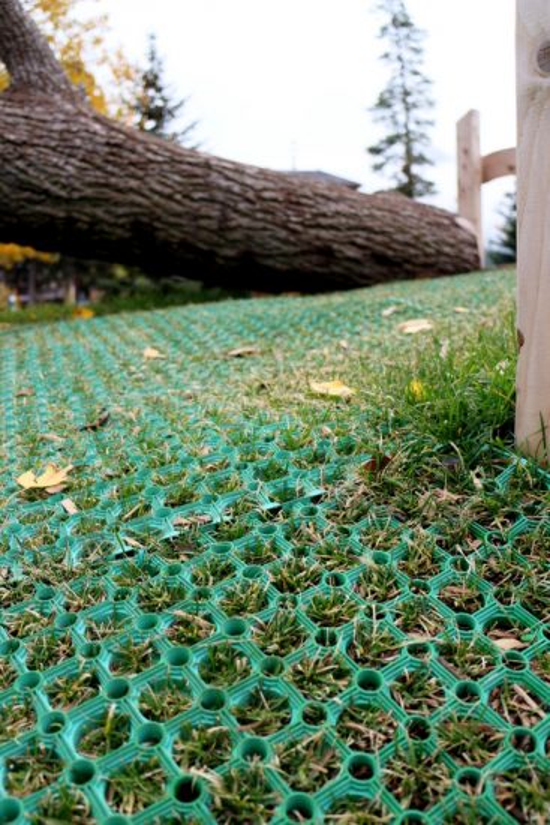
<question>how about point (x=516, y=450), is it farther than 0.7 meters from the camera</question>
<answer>yes</answer>
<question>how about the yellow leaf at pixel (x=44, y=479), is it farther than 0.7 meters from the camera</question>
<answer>yes</answer>
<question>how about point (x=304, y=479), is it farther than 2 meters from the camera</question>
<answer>no</answer>
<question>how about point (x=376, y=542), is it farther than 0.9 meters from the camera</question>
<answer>yes</answer>
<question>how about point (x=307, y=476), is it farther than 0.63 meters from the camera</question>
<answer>yes</answer>
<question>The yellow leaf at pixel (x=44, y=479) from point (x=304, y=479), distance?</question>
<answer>My estimate is 353 millimeters.</answer>
